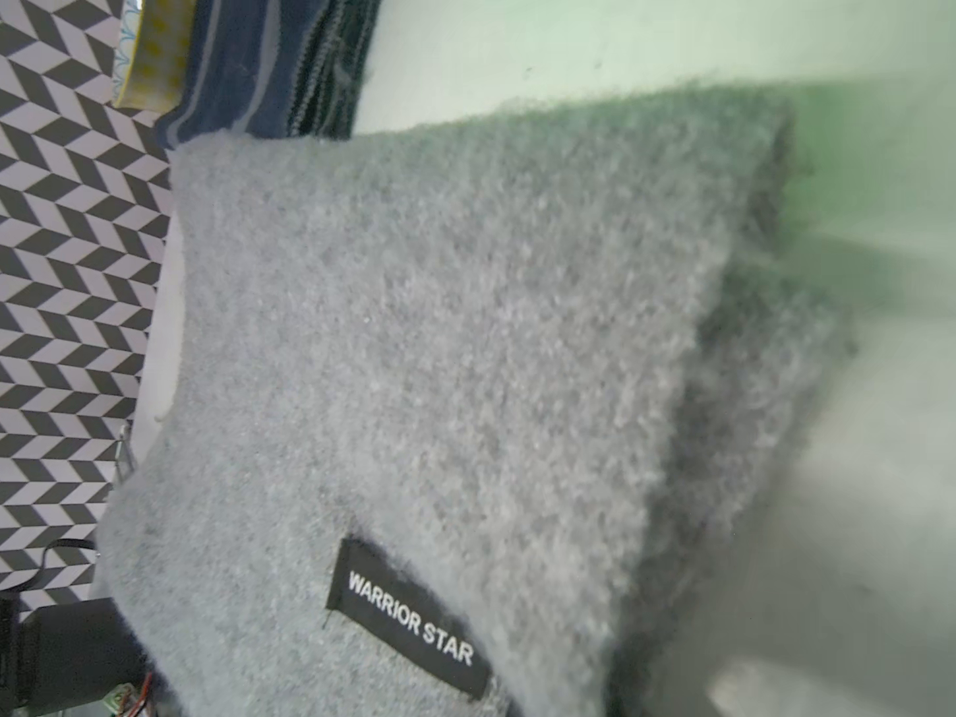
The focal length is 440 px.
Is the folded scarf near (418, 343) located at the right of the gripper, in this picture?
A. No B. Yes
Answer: A
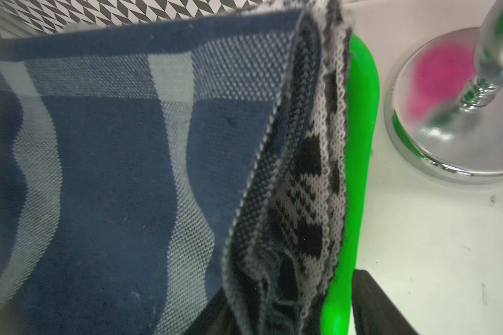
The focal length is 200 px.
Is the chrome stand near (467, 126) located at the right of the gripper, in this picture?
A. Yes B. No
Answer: A
